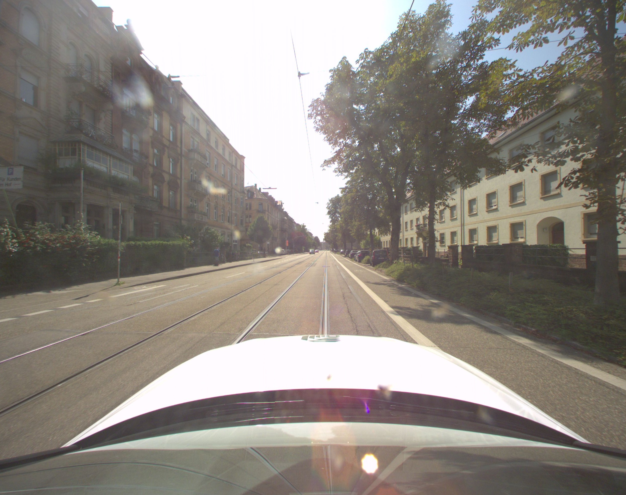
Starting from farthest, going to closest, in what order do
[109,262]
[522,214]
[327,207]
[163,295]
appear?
[327,207]
[522,214]
[109,262]
[163,295]

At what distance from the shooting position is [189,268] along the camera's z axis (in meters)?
18.1

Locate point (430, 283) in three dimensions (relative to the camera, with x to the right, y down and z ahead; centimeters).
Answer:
(433, 143, 898)

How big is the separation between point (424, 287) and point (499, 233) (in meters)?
16.3

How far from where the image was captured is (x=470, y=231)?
24279 mm

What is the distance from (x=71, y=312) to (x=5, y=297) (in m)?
4.20

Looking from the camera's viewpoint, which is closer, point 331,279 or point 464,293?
point 464,293

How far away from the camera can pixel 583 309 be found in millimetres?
4141

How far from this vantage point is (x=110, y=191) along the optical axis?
16377 mm

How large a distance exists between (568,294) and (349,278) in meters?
8.32

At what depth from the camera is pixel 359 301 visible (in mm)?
6969

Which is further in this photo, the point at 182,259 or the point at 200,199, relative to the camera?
the point at 200,199

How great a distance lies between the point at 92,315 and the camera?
18.2 ft

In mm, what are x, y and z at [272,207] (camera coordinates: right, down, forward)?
(-14331, -11871, 74098)

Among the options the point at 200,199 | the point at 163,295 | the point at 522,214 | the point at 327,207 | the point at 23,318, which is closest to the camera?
the point at 23,318

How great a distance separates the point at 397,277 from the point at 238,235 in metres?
38.7

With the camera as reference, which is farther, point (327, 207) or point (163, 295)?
point (327, 207)

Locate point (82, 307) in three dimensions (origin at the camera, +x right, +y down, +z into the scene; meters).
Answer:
(-6.49, 1.67, 6.46)

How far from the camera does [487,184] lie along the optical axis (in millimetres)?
21563

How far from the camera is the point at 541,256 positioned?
9.90 meters

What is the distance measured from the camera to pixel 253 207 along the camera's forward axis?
213 feet

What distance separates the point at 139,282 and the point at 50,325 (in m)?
7.12

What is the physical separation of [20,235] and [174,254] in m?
8.32
